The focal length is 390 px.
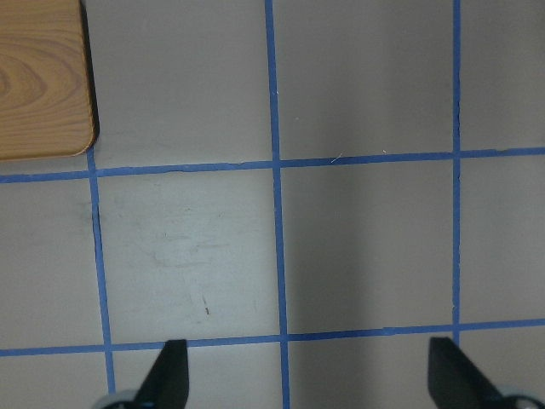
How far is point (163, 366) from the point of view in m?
0.124

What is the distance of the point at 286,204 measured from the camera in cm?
52.6

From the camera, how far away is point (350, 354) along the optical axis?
54.9 cm

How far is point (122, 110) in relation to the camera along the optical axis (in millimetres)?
509

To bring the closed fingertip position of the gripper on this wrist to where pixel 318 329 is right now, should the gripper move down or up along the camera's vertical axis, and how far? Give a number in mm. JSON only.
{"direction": "down", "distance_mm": 115}

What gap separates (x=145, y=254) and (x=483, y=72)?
1.667 feet

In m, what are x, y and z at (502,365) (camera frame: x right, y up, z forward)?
(0.321, -0.229, 0.556)

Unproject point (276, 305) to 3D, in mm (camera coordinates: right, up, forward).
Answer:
(0, -139, 539)

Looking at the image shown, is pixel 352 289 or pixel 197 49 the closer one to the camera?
pixel 197 49

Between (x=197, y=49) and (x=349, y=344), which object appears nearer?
(x=197, y=49)

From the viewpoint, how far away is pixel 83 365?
541 mm

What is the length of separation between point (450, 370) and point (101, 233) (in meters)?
0.491

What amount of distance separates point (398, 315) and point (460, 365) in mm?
449

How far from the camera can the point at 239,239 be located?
1.736 ft

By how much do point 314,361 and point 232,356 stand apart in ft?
0.377

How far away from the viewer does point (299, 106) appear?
0.515 metres

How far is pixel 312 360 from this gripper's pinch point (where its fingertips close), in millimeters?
421

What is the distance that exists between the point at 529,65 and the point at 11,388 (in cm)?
82.7

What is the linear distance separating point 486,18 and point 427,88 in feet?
0.382

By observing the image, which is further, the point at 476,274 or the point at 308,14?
the point at 476,274

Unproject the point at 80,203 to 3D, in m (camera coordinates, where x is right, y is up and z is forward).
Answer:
(-0.258, 0.001, 0.519)

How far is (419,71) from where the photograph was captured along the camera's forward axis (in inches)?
20.22

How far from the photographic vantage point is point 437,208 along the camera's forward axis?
532mm

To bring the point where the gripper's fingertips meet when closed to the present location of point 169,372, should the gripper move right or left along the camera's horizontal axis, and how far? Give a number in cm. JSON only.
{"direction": "left", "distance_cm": 4.5}

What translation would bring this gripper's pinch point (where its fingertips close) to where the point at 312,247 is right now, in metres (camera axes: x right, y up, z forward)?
(0.037, -0.001, 0.372)
